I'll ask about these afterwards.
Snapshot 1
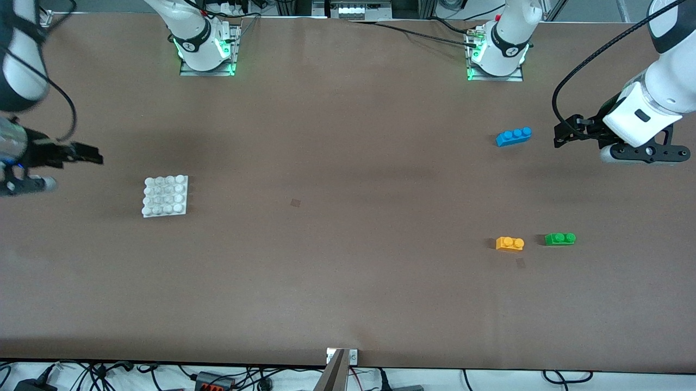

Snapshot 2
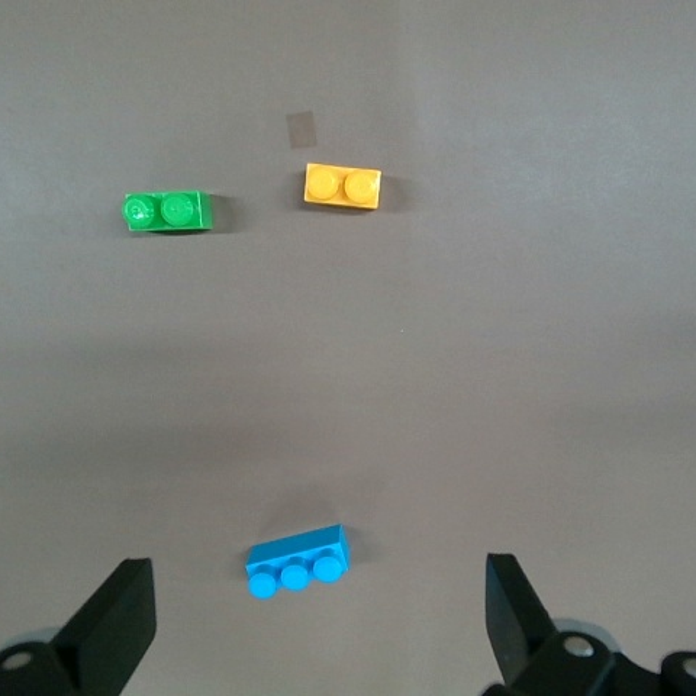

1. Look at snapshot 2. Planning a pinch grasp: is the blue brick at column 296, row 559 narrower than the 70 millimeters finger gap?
yes
